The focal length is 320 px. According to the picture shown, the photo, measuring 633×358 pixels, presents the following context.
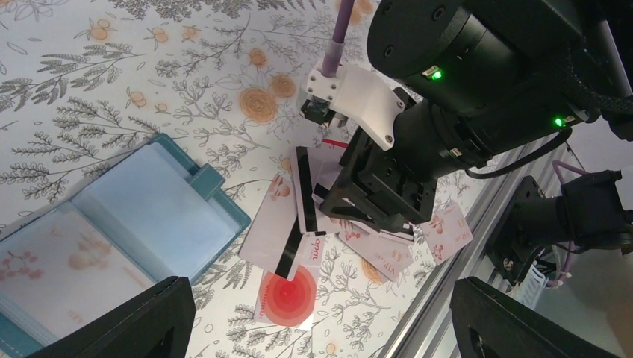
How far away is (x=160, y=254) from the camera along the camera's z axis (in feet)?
0.752

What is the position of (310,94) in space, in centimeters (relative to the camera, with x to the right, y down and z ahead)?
(-0.5, -5.8, 22.2)

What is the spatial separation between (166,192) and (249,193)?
73mm

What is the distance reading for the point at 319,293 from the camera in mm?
297

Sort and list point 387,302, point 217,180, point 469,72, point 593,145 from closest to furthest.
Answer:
point 469,72, point 217,180, point 387,302, point 593,145

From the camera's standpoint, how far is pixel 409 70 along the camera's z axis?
13.6 centimetres

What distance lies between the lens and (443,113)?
19.9cm

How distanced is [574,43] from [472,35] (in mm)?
43

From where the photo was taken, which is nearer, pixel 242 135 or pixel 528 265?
pixel 242 135

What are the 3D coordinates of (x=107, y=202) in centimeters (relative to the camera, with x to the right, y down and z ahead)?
(-14.6, 1.7, 22.2)

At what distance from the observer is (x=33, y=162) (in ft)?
0.716

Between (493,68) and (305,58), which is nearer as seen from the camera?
(493,68)

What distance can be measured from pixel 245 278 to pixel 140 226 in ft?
0.301

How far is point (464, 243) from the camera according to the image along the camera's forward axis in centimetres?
41.9

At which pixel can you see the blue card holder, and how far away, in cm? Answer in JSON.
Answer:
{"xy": [127, 224], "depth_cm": 22.5}

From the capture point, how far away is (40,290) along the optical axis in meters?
0.189

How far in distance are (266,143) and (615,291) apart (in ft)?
2.275

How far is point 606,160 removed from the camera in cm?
64.3
